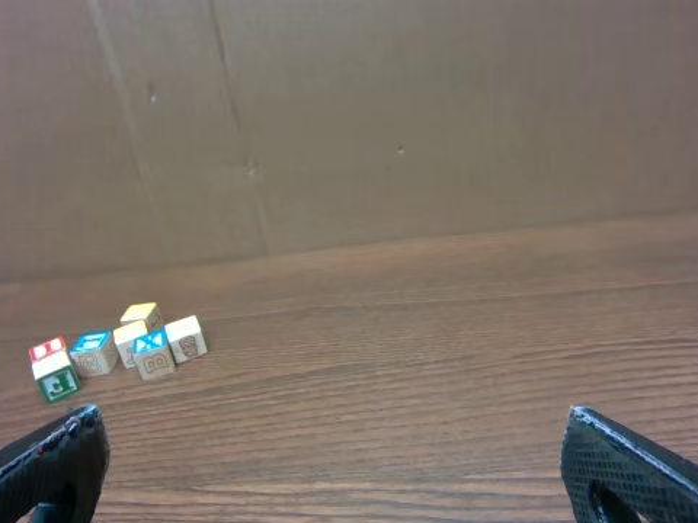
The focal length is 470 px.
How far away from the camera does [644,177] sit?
1.901 feet

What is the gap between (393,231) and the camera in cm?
62.6

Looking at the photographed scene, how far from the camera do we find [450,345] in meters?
0.420

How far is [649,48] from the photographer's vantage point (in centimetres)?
51.7

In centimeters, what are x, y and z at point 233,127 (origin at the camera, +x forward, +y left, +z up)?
(57.6, 14.3, 16.6)

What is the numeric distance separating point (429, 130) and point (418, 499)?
16.31 inches

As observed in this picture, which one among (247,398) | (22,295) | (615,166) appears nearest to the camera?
(247,398)

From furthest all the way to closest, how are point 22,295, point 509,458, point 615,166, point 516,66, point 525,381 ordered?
point 22,295 → point 615,166 → point 516,66 → point 525,381 → point 509,458

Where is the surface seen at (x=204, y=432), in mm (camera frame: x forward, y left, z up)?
(363, 113, -133)

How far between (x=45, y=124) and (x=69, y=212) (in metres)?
0.122

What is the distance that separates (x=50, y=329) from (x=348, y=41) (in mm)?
484

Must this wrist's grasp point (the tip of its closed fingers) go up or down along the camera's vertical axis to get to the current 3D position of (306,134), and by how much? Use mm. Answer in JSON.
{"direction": "up", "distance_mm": 190}

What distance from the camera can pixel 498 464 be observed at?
30.3 cm

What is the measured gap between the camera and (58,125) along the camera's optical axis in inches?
23.10

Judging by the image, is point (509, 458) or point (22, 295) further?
point (22, 295)

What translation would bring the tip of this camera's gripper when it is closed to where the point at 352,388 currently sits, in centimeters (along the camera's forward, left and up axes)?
(29.1, -0.6, -6.9)

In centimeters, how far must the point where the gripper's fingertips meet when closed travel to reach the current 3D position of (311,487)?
24.0

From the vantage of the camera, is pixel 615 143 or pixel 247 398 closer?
pixel 247 398

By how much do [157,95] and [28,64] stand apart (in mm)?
162

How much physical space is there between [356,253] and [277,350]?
0.211 meters

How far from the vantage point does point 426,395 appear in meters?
0.366

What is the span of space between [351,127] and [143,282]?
0.345 metres

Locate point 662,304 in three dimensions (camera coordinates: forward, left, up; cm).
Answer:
(43.1, -28.1, -3.8)

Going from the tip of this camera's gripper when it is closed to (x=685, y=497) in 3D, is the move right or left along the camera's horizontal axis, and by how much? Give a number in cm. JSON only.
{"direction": "right", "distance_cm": 4.9}

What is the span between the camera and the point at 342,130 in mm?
572

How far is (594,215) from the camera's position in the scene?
1.979 feet
